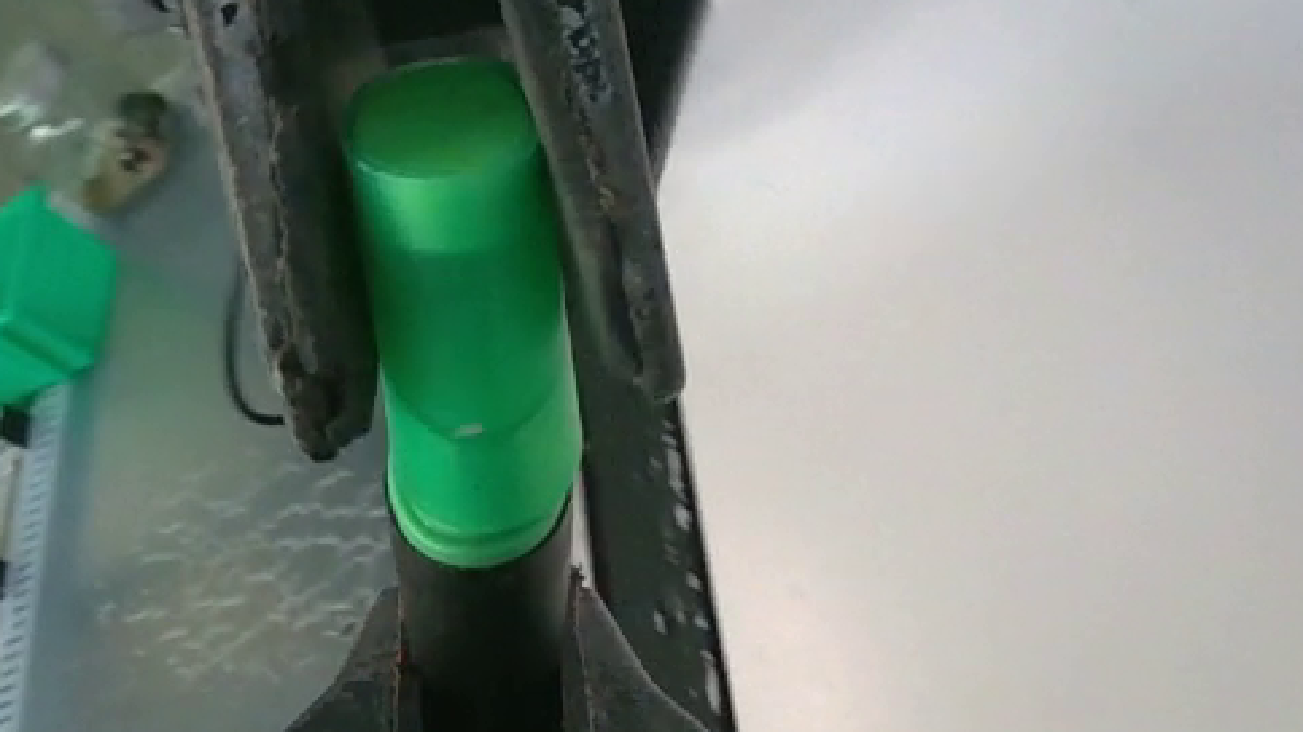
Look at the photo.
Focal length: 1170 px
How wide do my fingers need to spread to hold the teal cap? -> 0.6 in wide.
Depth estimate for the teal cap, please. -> Its depth is about 3.5 in.
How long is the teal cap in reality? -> That's around 1.7 in.
